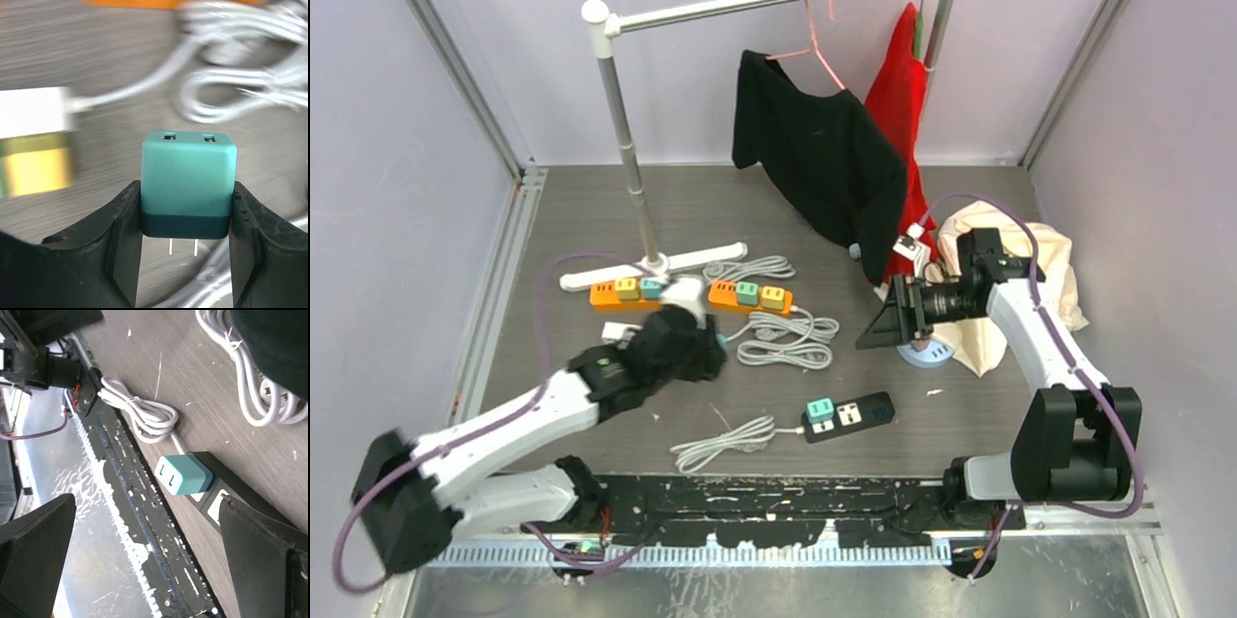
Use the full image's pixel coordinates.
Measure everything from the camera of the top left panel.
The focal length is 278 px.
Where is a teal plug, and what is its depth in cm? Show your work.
Location: (189, 170)
Edge pixels: (141, 183), (233, 187)
Span in the image = √((233 − 141)² + (187 − 183)²) = 92 px
True span ≈ 4.0 cm
Depth = focal length × true span / span in the image = 278 × 4.0 / 92 = 12.1 cm
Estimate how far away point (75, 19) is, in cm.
23.6
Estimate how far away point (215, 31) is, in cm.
22.8
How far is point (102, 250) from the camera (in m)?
0.07
